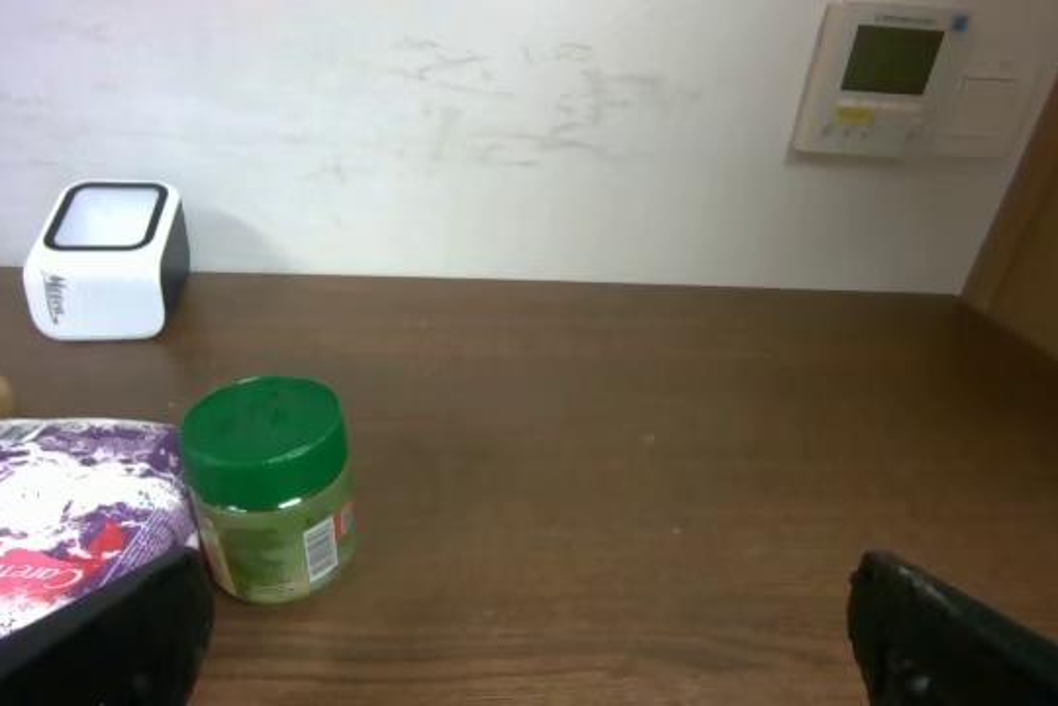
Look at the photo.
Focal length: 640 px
(1) Suppose the left side of the image were blacked out. Would the green-capped jar be hidden? Answer in JSON.
Solution: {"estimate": "yes"}
(2) The green-capped jar never gets reached by a sideways scan starting at the image centre if the scan goes which way, right or left? Answer in JSON.
Solution: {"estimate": "right"}
